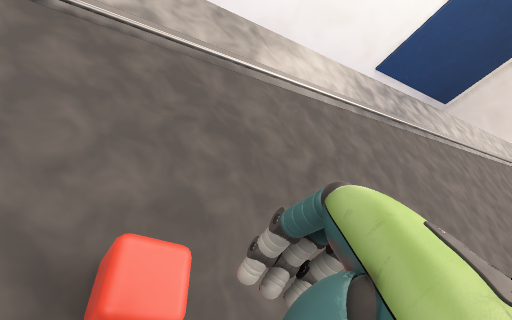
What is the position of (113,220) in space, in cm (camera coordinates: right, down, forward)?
(-12.9, 5.5, 28.7)

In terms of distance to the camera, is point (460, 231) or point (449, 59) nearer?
point (460, 231)

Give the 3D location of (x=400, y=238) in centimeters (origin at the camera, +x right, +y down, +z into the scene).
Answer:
(4.2, 2.3, 9.3)

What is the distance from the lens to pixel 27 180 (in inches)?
10.45

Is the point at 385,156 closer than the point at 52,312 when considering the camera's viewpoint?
No

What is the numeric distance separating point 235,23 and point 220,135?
13.87 inches

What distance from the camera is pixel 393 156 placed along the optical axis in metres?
0.719

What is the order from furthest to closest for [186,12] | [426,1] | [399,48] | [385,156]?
[399,48], [426,1], [385,156], [186,12]

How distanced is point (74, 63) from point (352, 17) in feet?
9.459

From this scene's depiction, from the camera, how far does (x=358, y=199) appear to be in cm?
11.8

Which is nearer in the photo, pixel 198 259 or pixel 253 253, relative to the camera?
pixel 253 253

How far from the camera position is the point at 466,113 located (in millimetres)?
4250

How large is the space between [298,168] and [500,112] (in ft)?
15.097

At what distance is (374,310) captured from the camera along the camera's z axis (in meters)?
0.084

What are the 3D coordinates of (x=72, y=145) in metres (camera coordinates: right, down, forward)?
(-0.177, -0.014, 0.305)

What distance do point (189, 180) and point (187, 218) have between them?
0.048m

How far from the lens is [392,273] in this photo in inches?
3.31

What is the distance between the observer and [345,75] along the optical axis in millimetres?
873

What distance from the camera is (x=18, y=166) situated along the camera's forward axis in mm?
268

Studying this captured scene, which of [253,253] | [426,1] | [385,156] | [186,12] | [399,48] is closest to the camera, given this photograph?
[253,253]

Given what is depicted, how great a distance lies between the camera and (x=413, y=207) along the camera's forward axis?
24.95 inches

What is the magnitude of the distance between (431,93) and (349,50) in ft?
5.344

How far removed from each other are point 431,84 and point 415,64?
1.863 feet
